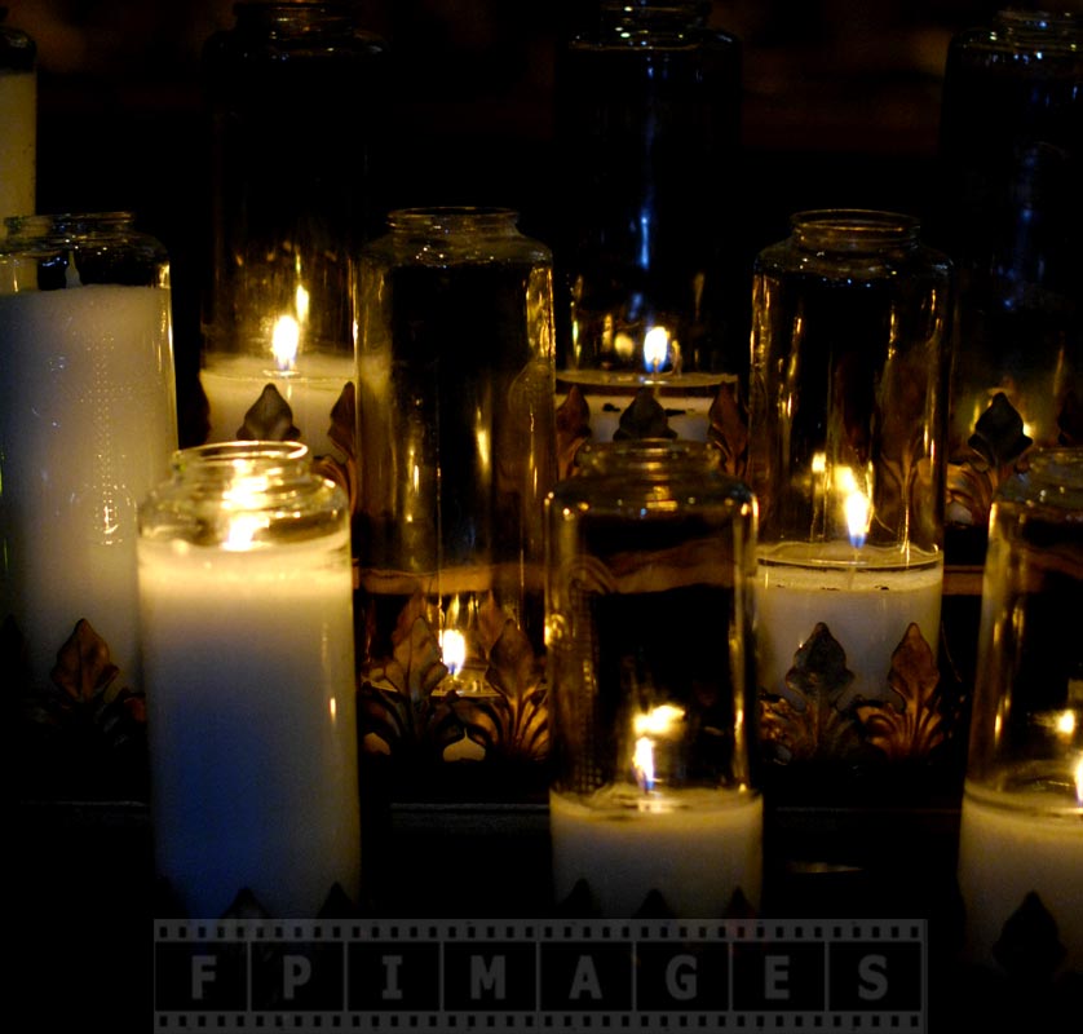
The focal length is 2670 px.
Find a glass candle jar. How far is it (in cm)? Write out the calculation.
Pixel: (848, 486)
Edge pixels: (848, 769), (852, 211)
Span in pixels = sqrt((852 - 848)^2 + (769 - 211)^2) = 558 px
True span: about 22.8 cm
Depth = focal length * true span / span in pixels = 2670 * 22.8 / 558 = 109.1 cm
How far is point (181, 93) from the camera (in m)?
1.37
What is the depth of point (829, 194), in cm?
139.7
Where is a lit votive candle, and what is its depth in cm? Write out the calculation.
Pixel: (248, 684)
Edge pixels: (237, 447), (272, 913)
Span in pixels = sqrt((272 - 237)^2 + (913 - 447)^2) = 467 px
True span: about 16.1 cm
Depth = focal length * true span / span in pixels = 2670 * 16.1 / 467 = 92.0 cm
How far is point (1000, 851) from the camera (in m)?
0.93
